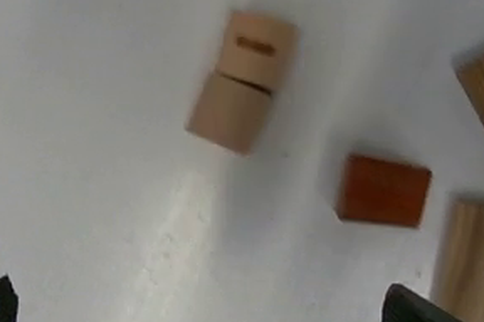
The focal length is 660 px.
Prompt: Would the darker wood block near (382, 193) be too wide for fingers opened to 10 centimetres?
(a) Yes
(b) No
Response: b

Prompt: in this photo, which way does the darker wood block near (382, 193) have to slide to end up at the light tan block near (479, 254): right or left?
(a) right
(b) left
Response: a

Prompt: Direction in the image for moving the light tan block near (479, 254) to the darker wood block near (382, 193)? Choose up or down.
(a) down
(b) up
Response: b

